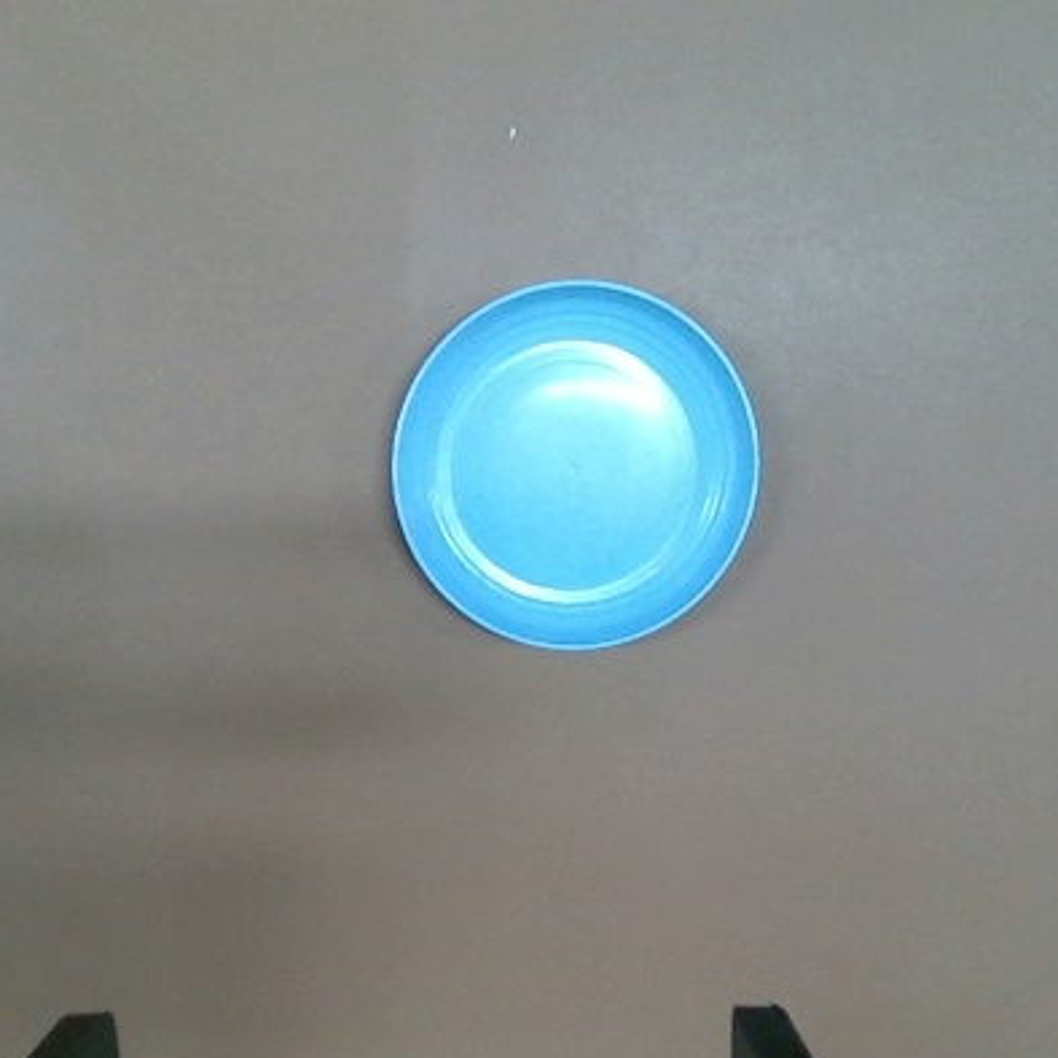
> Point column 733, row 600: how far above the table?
It's 0 millimeters up.
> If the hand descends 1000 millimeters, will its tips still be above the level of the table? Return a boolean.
False.
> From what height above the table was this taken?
The camera is at 587 millimeters.
